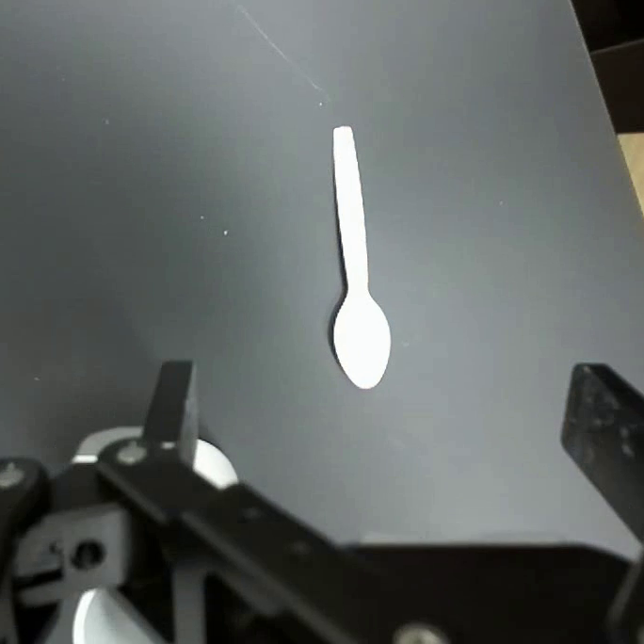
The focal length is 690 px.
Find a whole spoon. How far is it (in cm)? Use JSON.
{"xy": [354, 267], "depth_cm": 39.0}
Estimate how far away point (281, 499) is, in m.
0.422
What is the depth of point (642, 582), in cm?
7.8
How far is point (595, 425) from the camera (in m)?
0.149
